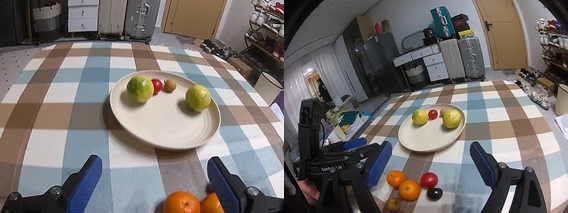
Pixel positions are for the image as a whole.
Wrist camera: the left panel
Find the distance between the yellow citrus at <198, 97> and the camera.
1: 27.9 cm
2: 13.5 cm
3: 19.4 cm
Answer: 1: 27.9 cm
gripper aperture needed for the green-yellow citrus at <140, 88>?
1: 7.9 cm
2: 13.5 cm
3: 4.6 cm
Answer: 3: 4.6 cm
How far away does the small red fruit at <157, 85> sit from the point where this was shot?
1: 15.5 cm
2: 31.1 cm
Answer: 2: 31.1 cm
